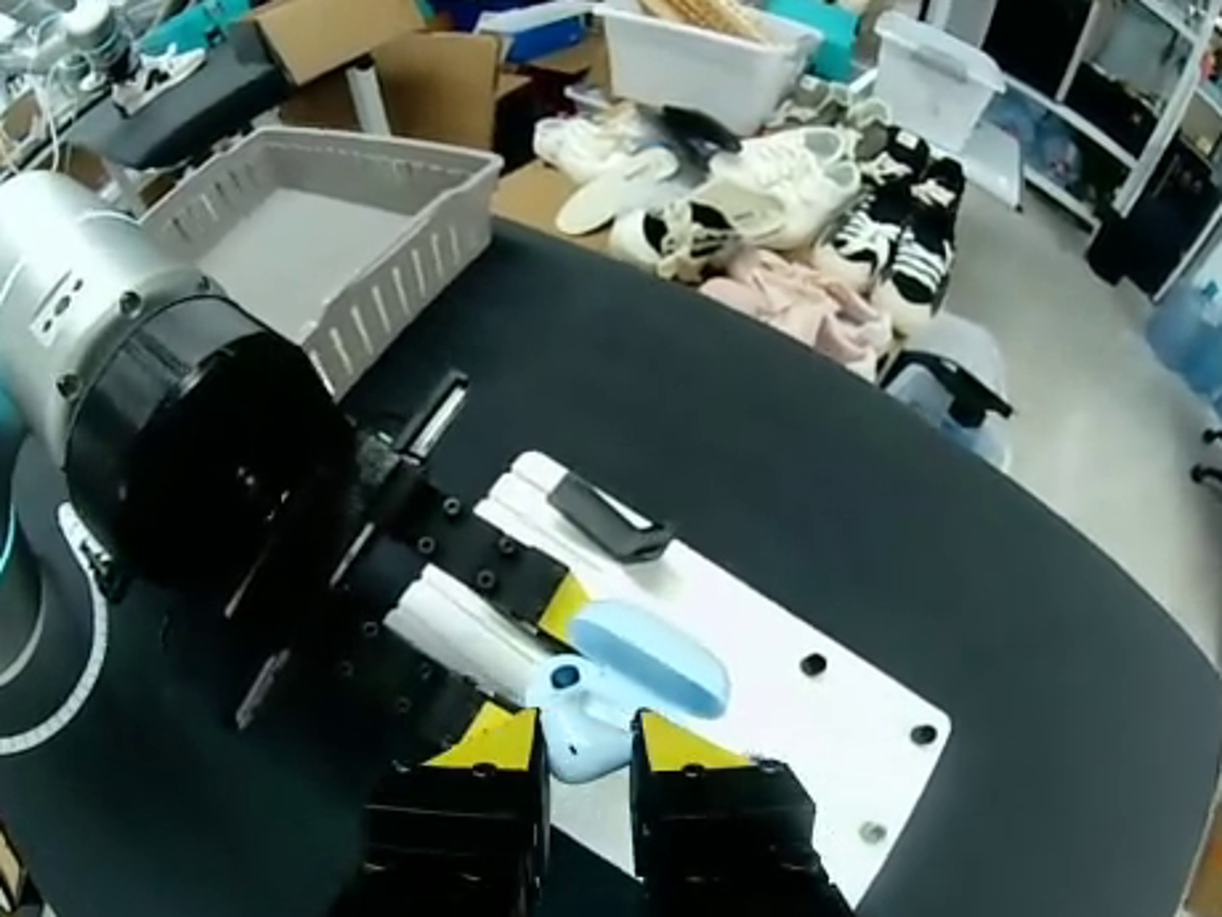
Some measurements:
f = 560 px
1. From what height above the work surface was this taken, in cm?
Approx. 29.3 cm.
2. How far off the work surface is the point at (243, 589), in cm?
Approx. 15.6 cm.
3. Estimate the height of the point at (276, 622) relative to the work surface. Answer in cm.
Approx. 14.5 cm.
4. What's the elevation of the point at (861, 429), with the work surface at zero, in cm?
Approx. 0.0 cm.
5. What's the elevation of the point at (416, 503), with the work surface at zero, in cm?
Approx. 14.7 cm.
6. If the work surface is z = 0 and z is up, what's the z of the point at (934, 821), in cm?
Approx. 0.0 cm.
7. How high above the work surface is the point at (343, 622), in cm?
Approx. 14.1 cm.
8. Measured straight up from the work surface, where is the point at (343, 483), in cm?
Approx. 15.5 cm.
